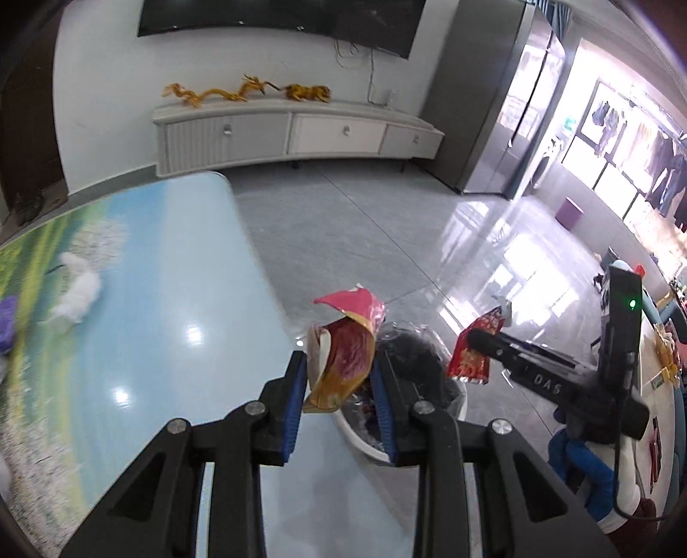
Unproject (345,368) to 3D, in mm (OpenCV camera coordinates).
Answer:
(2, 35, 112)

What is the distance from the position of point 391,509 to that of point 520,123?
7.753ft

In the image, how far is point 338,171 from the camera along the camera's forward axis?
4.907ft

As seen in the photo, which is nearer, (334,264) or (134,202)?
(134,202)

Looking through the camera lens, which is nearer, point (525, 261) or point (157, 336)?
point (157, 336)

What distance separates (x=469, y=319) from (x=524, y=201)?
255.0 centimetres

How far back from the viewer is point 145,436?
11.6 cm

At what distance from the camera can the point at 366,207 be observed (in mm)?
1267

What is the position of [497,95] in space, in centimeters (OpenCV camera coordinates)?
(104.0, -128.2, 114.7)

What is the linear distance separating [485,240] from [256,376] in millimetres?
1583

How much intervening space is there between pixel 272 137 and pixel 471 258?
3.758 ft

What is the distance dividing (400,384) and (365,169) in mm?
1736

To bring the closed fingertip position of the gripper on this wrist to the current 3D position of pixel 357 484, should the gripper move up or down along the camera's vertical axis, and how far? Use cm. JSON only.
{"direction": "down", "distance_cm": 8.8}

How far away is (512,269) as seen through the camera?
126.9 centimetres

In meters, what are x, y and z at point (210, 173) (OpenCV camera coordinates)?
(-0.187, -0.168, 0.322)

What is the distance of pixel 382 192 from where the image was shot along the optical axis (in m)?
1.428

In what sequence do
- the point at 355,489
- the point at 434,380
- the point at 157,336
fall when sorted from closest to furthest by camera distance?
the point at 355,489 → the point at 157,336 → the point at 434,380

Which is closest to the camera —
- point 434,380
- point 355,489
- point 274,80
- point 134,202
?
point 355,489

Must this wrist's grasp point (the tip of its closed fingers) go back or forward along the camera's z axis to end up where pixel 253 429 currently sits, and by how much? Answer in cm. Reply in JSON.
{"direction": "back", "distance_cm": 6.5}

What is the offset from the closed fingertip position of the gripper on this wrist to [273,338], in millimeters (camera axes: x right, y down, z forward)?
(-49, 1, 59)

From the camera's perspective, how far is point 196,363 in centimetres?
16.0

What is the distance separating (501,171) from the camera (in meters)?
1.785

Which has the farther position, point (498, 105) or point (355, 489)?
point (498, 105)

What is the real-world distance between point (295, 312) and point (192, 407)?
63.5cm

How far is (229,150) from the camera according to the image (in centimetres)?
100.0

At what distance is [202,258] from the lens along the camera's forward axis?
22.3 centimetres

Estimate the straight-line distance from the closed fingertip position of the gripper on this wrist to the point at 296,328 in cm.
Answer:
62.6
